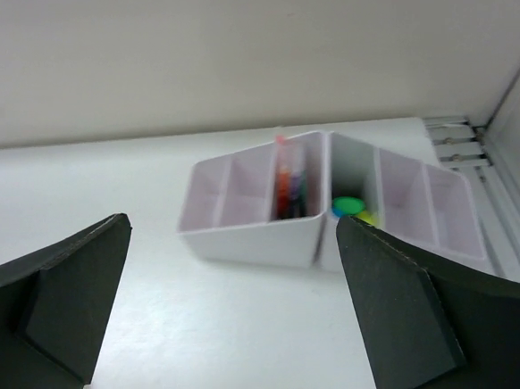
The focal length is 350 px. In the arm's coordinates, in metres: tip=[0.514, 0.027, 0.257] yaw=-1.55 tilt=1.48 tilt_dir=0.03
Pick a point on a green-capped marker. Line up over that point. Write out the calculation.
Green-capped marker: pixel (348, 203)
Going straight down, the gripper lands at: (262, 341)
Offset right in the picture ≈ 0.092 m
Offset up in the picture ≈ 0.109 m
Picture right, in the arm's axes = (cos(yaw), sin(yaw)) = (cos(-1.55), sin(-1.55)) = (0.021, -1.000)
Picture up, in the arm's axes = (-sin(yaw), cos(yaw)) = (1.000, 0.021)
Move = offset right · picture right + offset up · picture up = 0.092 · (0.021, -1.000) + 0.109 · (1.000, 0.021) = (0.111, -0.090) m
Goal = tip + move = (0.514, 0.027) + (0.111, -0.090) = (0.625, -0.063) m
Length of the move = √(0.111² + (-0.090)²) = 0.143 m
Lined up before the move (within 0.02 m)? 0.143 ≥ 0.02, so no
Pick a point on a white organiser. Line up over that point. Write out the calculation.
White organiser: pixel (252, 227)
Going straight down, the gripper lands at: (262, 341)
Offset right in the picture ≈ -0.001 m
Offset up in the picture ≈ 0.077 m
Picture right, in the arm's axes = (cos(yaw), sin(yaw)) = (cos(-1.55), sin(-1.55)) = (0.021, -1.000)
Picture up, in the arm's axes = (-sin(yaw), cos(yaw)) = (1.000, 0.021)
Move = offset right · picture right + offset up · picture up = -0.001 · (0.021, -1.000) + 0.077 · (1.000, 0.021) = (0.077, 0.003) m
Goal = tip + move = (0.514, 0.027) + (0.077, 0.003) = (0.591, 0.030) m
Length of the move = √(0.077² + 0.003²) = 0.077 m
Lined up before the move (within 0.02 m)? 0.077 ≥ 0.02, so no
